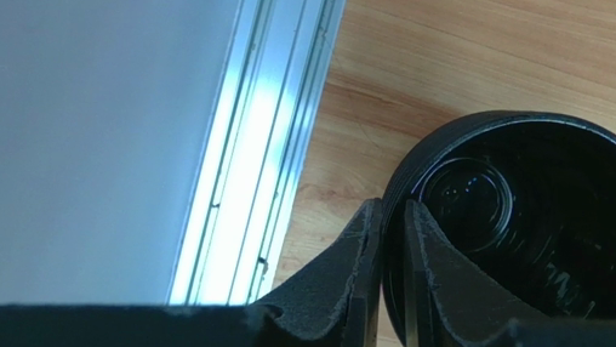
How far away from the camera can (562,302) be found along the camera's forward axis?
17.1 cm

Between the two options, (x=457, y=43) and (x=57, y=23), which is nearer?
(x=57, y=23)

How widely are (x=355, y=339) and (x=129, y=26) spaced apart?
154mm

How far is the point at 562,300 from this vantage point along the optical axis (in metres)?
0.17

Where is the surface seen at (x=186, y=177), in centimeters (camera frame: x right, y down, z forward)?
(-6.8, 0.2, 31.7)

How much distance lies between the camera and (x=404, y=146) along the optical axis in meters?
0.27

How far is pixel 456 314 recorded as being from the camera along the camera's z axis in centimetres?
7.1

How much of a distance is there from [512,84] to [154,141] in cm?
17.8

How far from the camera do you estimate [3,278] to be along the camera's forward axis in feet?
0.54

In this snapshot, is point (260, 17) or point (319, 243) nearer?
point (319, 243)

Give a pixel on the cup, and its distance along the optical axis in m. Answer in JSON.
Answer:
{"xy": [598, 158], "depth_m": 0.159}

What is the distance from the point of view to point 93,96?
0.598ft

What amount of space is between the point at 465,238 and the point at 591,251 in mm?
58

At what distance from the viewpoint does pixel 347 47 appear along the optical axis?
268 mm

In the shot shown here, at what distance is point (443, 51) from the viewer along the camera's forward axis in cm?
26.3

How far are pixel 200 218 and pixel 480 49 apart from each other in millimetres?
196

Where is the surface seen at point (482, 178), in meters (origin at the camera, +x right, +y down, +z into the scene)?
(0.075, 0.002, 0.216)

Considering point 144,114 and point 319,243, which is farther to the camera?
point 319,243
